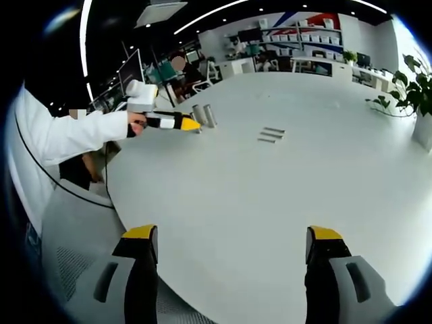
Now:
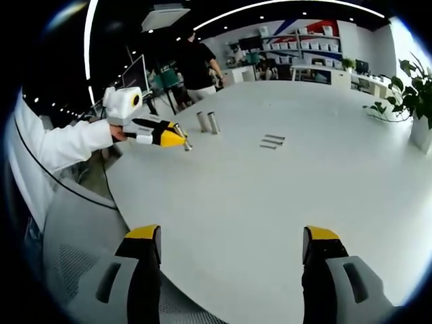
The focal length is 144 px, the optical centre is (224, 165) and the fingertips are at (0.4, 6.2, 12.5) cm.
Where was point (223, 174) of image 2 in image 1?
[219, 170]
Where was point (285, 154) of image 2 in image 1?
[284, 148]
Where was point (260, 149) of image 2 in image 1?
[258, 143]
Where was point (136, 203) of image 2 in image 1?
[132, 201]
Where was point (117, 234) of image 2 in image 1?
[114, 234]
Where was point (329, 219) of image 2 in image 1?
[330, 217]
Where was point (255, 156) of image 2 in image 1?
[253, 151]
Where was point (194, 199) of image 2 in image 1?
[191, 196]
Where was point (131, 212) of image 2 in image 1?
[127, 211]
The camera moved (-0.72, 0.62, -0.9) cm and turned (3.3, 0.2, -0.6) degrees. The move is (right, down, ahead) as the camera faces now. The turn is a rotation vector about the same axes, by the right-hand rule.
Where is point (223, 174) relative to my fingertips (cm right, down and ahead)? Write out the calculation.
Match in image 1: (219, 170)
Lens distortion: small
Corrected for the turn = (219, 170) rotated by (-3.3, -0.2, 0.6) degrees = (218, 178)
Parallax in x = 218 - 223 = -5 px, too small to triangulate
Depth ≈ 27.6 cm
Right of the camera = (x - centre x) × depth / focal length = (223 - 224) × 27.6 / 144 = -0.2 cm
Down from the camera = (y - centre y) × depth / focal length = (174 - 165) × 27.6 / 144 = 1.7 cm
From the fingertips = (right, down, depth) - fingertips = (-0.2, 1.7, 27.6) - (0.4, 6.2, 12.5) = (-0.6, -4.5, 15.1) cm
Between the fingers? no
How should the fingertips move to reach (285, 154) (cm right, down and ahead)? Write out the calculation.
Match in image 1: (284, 148)
Lens distortion: small
Corrected for the turn = (284, 148) rotated by (-3.3, -0.2, 0.6) degrees = (283, 157)
Parallax in y = 157 - 154 = 3 px, too small to triangulate
Depth ≈ 27.5 cm
Right of the camera ≈ 12.4 cm
Down from the camera ≈ -2.3 cm
From the fingertips = (right, down, depth) - fingertips = (12.4, -2.3, 27.5) - (0.4, 6.2, 12.5) = (12.0, -8.5, 15.0) cm
Between the fingers? no
